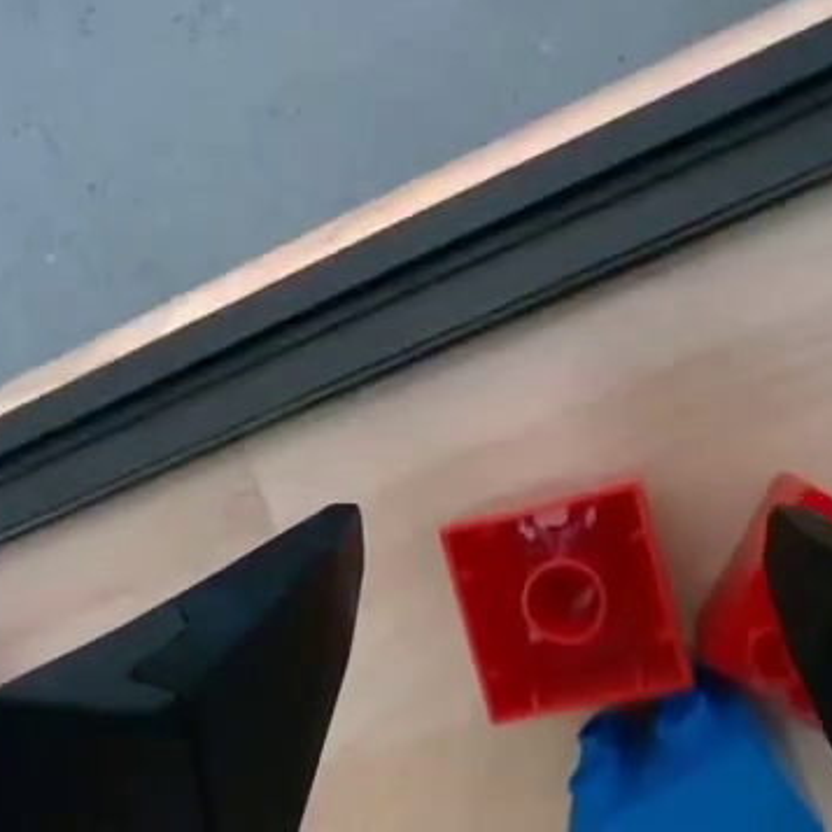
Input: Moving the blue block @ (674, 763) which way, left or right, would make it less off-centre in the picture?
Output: Left
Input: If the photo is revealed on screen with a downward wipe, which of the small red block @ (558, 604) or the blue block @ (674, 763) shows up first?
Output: The small red block
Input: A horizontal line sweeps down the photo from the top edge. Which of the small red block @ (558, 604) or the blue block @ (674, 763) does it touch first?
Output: The small red block
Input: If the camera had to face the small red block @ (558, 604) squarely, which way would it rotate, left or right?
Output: Right
